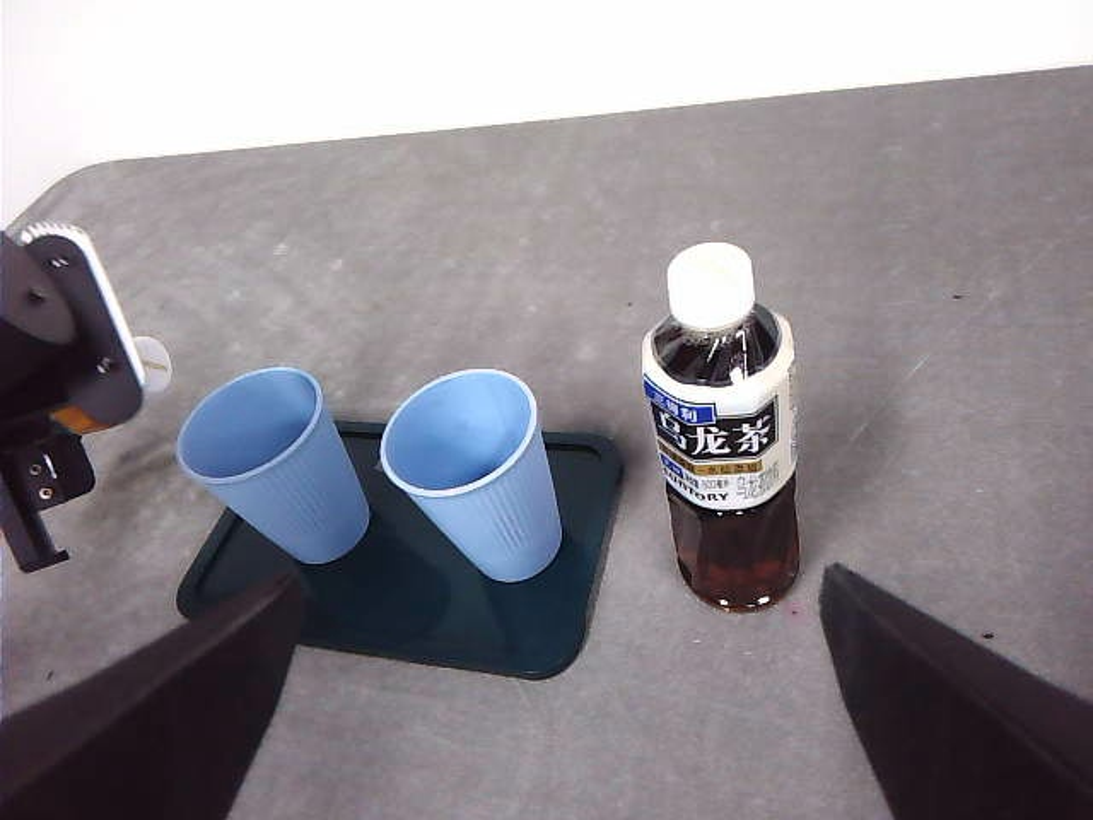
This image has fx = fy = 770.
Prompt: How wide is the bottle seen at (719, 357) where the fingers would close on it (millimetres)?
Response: About 55 mm across.

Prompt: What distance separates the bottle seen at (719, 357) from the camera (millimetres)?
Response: 280 mm from the camera.

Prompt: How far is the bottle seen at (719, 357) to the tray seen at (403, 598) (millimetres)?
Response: roughly 259 mm

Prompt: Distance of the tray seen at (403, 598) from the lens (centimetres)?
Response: 44.8 cm or so.

